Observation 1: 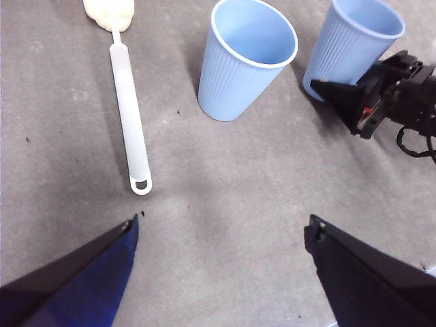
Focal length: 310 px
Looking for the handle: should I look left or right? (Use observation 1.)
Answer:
left
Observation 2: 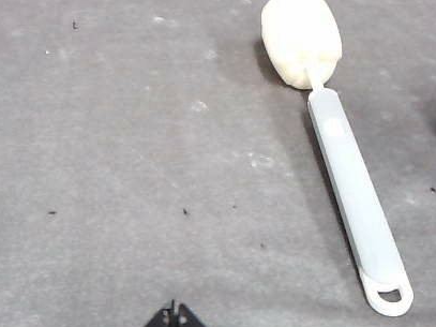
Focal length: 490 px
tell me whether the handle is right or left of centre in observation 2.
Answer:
right
